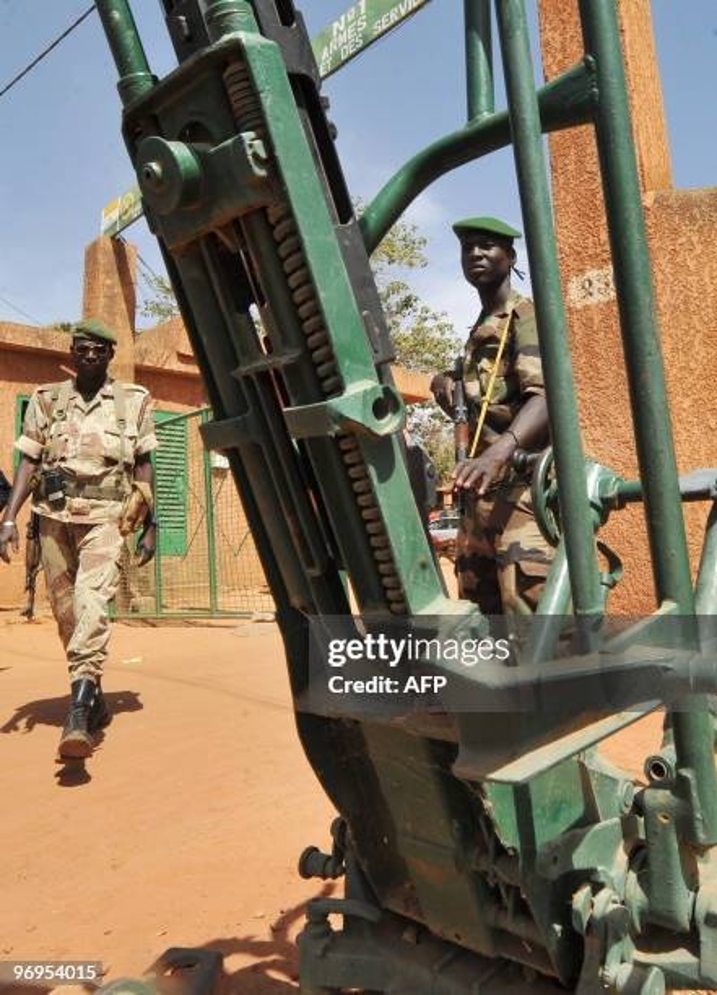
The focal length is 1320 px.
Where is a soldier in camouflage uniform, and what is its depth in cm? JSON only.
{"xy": [509, 426], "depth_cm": 435.0}
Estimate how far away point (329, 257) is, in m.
2.946
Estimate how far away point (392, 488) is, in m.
2.984
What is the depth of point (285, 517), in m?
3.124
